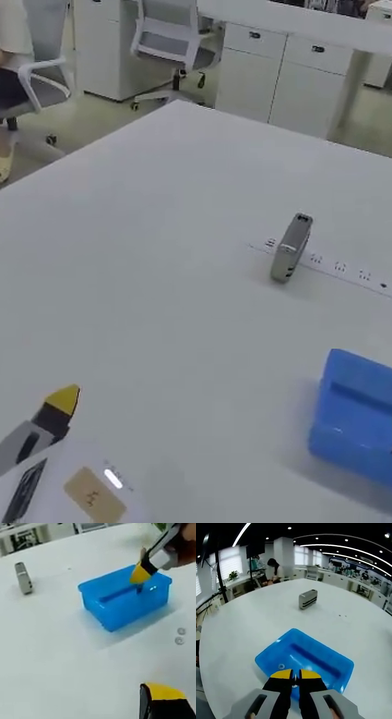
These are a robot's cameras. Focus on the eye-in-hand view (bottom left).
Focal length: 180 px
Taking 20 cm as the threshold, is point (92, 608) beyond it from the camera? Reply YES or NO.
YES
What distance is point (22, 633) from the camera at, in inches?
14 in
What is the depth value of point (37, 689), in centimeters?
24 cm
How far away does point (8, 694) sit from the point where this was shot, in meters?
0.23 m
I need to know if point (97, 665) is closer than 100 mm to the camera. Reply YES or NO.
NO
